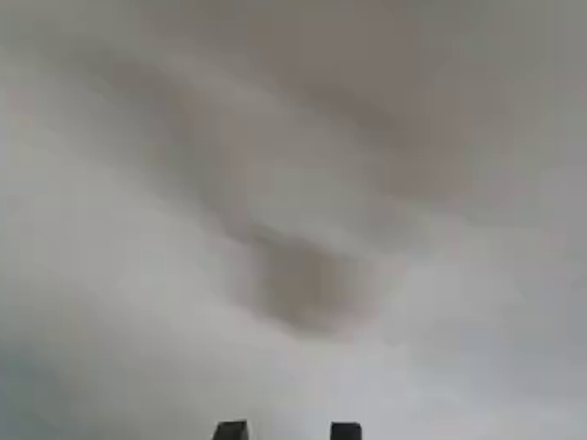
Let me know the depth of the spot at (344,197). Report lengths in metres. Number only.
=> 0.178
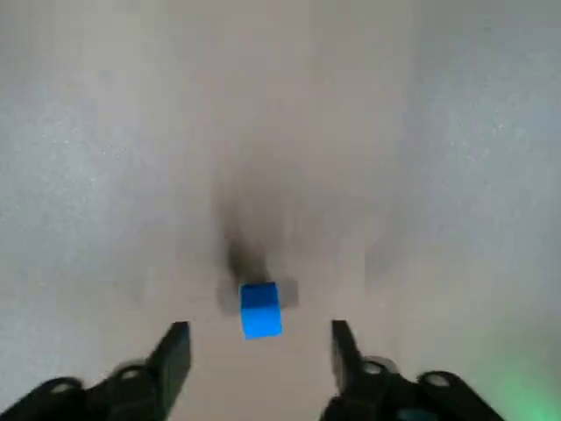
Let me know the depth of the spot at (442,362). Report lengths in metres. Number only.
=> 0.218
